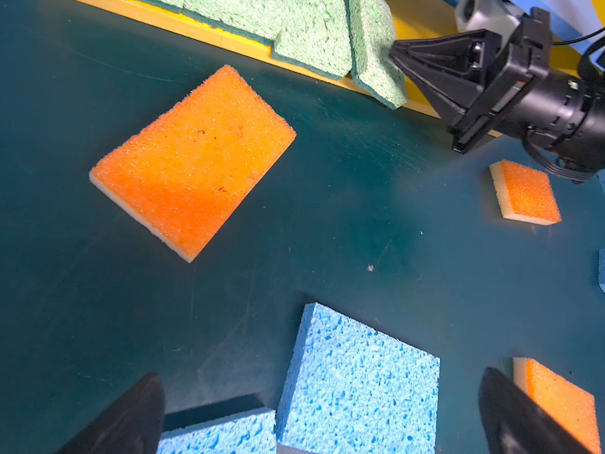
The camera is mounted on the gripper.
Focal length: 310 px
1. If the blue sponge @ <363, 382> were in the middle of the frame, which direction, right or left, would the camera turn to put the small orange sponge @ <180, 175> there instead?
Left.
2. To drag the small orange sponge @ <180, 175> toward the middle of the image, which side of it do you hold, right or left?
Right.
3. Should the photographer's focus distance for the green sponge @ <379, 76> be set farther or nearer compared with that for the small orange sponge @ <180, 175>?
Farther.
